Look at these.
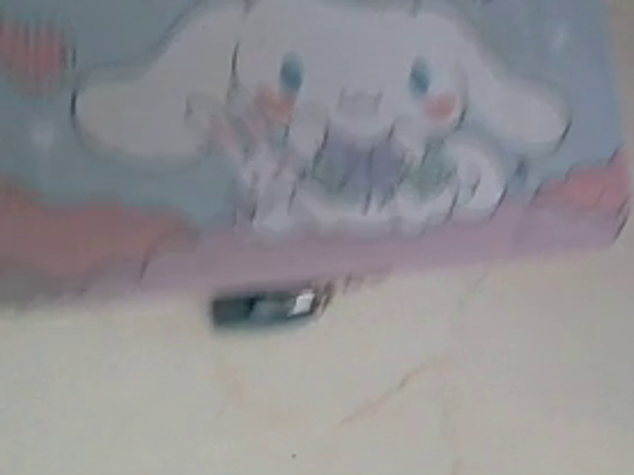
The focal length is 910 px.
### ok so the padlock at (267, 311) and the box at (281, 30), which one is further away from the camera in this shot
The padlock

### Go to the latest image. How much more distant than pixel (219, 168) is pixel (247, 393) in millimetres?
About 76 mm

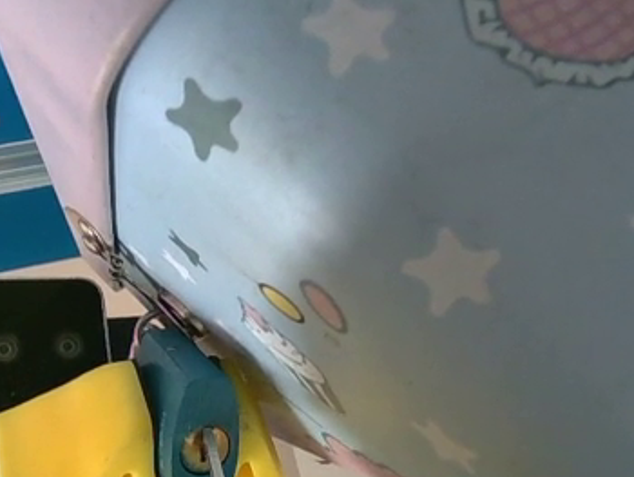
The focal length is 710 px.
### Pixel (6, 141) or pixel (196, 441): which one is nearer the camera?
Pixel (196, 441)

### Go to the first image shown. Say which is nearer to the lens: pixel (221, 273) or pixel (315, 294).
Pixel (221, 273)

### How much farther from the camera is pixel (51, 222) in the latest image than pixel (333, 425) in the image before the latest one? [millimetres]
544 mm

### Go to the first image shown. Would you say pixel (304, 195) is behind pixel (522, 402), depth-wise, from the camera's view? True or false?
False

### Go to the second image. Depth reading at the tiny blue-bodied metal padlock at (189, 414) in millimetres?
About 112 mm

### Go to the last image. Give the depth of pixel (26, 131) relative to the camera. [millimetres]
About 807 mm

